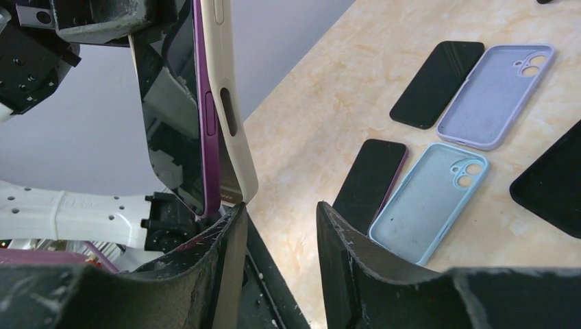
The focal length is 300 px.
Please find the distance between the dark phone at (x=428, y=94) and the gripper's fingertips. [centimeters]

My estimate: 36.0 cm.

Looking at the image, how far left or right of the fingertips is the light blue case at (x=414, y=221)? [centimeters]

About 15.1 cm to the right.

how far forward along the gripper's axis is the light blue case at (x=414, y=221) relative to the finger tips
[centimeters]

Roughly 9.6 cm.

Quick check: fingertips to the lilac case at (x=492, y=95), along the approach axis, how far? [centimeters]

That'd be 22.4 cm.

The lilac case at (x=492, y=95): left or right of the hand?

That's right.

